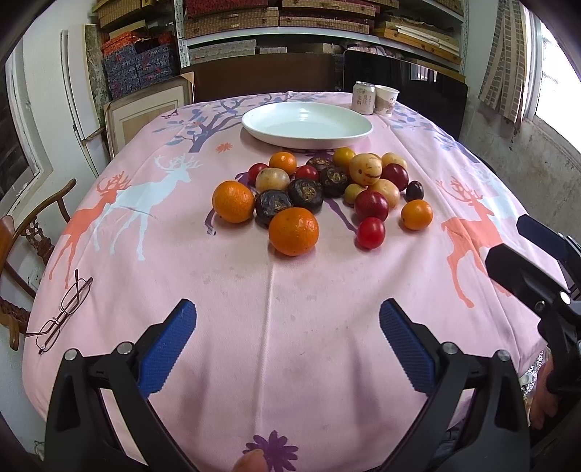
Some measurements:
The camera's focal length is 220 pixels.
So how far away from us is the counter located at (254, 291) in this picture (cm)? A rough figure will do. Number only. 19
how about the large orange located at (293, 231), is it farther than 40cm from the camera Nope
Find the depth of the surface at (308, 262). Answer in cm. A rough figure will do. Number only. 21
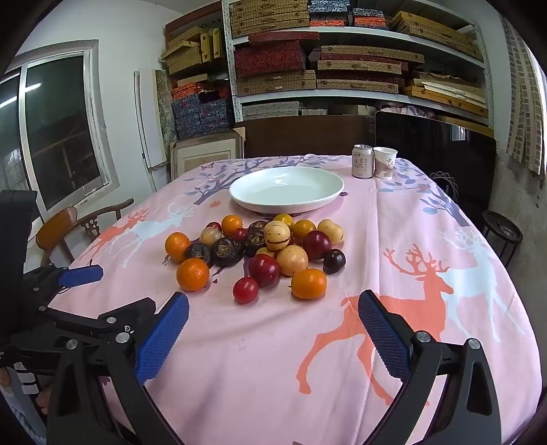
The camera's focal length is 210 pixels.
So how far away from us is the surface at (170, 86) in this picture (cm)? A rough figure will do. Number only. 130
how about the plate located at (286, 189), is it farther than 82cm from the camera Nope
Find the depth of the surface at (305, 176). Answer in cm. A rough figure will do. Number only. 54
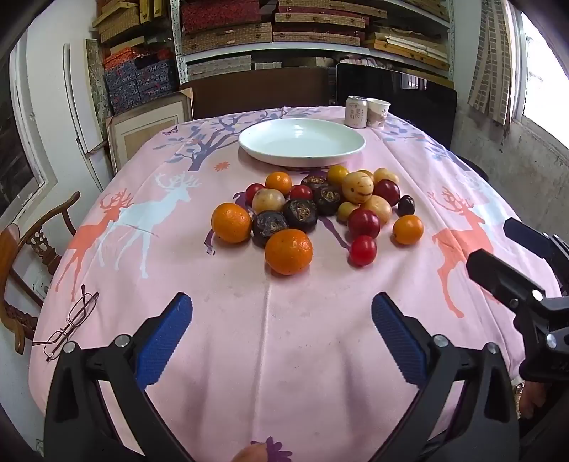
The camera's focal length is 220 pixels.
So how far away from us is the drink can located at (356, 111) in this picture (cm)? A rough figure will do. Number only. 51
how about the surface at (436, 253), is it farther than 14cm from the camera Yep
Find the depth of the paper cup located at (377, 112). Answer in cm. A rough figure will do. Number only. 51
